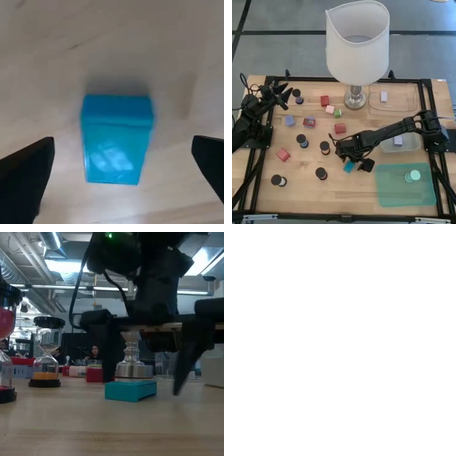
farther one between the surface at (180, 87) and the surface at (186, 183) = The surface at (186, 183)
viewer distance to the teal block at (116, 138) = 94 millimetres
the teal block at (116, 138) / the surface at (0, 83) distance = 62 millimetres
viewer distance to the surface at (0, 83) = 97 millimetres
